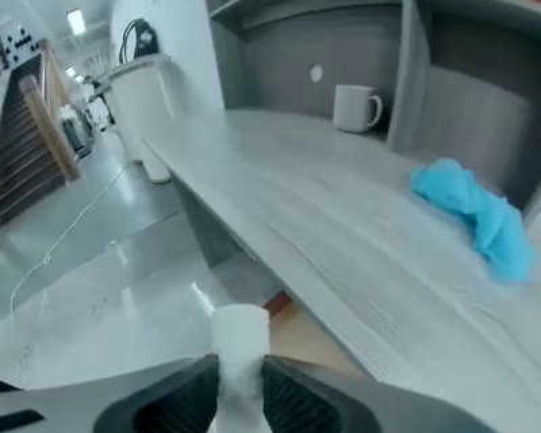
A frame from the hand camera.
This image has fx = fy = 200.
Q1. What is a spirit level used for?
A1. It is used to check whether a surface is level or upright.

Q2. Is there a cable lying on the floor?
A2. Yes, there is.

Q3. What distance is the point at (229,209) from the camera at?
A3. Maybe 23.6 cm.

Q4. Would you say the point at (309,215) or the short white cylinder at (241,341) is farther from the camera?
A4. That's the point at (309,215).

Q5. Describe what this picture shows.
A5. A gripper holds a white cylinder near a grey desk with shelves, a white mug and a crumpled blue cloth-like item on it, with a shiny floor and a cable to the left.

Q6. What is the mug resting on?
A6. The mug is on the grey desk surface, next to an upright divider.

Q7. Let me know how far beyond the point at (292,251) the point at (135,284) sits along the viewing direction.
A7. By about 80.9 cm.

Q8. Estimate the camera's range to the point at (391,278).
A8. It's roughly 15.4 cm from the lens.

